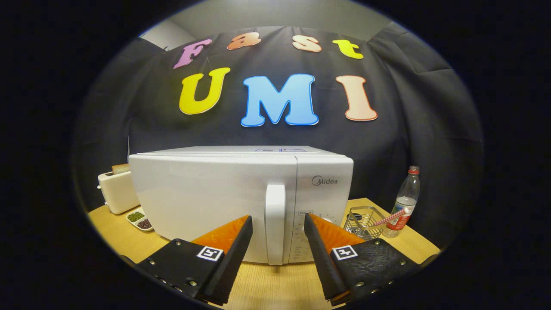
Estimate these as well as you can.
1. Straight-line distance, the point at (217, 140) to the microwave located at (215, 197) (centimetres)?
~50.8 centimetres
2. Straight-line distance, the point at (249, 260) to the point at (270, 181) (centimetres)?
~16.9 centimetres
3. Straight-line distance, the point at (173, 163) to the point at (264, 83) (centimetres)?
~60.0 centimetres
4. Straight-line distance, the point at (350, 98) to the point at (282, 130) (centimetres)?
~35.7 centimetres
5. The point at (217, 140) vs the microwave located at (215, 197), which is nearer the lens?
The microwave located at (215, 197) is nearer the lens.
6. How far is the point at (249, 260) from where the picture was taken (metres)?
Around 0.168 metres.
